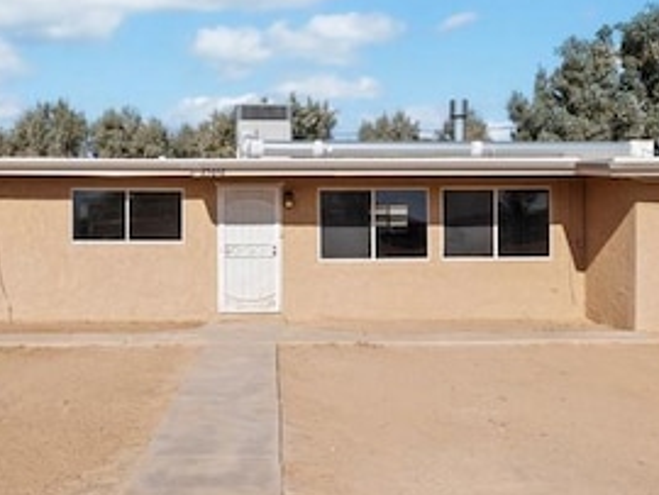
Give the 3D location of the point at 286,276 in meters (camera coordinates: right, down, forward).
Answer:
(-0.70, 0.46, 16.39)

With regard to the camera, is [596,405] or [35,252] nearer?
[596,405]

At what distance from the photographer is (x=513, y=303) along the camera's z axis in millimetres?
16781

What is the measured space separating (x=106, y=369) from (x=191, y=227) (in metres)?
4.82

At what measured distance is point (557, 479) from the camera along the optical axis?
7.28m

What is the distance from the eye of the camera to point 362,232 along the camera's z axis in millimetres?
16440

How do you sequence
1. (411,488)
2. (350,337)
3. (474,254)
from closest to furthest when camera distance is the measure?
(411,488)
(350,337)
(474,254)

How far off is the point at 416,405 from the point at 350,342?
3.98 meters

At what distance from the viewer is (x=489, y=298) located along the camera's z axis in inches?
657

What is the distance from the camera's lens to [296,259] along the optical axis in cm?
1639

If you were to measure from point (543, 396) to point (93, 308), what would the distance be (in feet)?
27.0

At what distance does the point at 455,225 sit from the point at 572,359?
168 inches

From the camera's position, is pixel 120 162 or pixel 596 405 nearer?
pixel 596 405

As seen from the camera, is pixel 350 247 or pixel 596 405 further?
pixel 350 247

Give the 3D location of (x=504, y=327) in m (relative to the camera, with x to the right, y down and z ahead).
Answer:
(2.63, 1.21, 15.76)

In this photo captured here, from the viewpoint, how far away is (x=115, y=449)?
25.9 ft

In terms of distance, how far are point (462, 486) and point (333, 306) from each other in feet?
31.1

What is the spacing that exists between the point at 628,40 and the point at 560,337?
85.3 ft

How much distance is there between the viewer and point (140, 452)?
7.78m

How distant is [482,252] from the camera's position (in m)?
16.7

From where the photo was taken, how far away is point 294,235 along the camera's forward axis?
16.4 m

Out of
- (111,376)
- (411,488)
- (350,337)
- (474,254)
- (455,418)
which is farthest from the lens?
(474,254)

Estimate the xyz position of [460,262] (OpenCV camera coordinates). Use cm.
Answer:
(209, 22, 1661)
